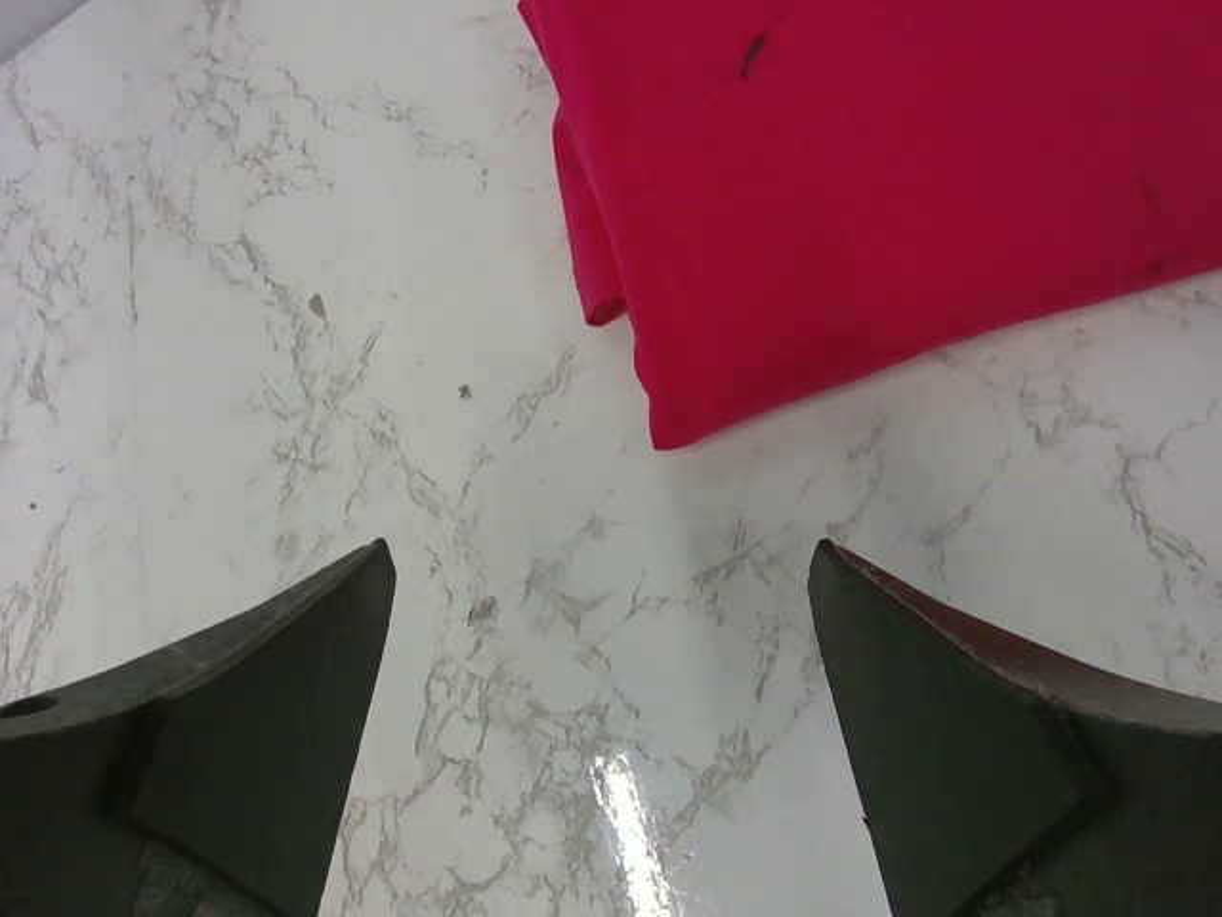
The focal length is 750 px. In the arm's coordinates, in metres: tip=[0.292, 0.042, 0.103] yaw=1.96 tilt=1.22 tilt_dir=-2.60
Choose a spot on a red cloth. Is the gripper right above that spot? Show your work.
Red cloth: pixel (821, 191)
Where the gripper would land: (714, 613)
Error right in the image ≈ 0.047 m
Error up in the image ≈ 0.115 m
Image right, in the arm's axes = (cos(yaw), sin(yaw)) = (cos(1.96), sin(1.96)) = (-0.379, 0.925)
Image up, in the arm's axes = (-sin(yaw), cos(yaw)) = (-0.925, -0.379)
Move = error right · image right + error up · image up = 0.047 · (-0.379, 0.925) + 0.115 · (-0.925, -0.379) = (-0.124, 0.000) m
Target = tip + move = (0.292, 0.042) + (-0.124, 0.000) = (0.168, 0.042) m
Distance to move = √((-0.124)² + 0.000²) = 0.124 m
Lined up (within 0.02 m)? 0.124 ≥ 0.02, so no
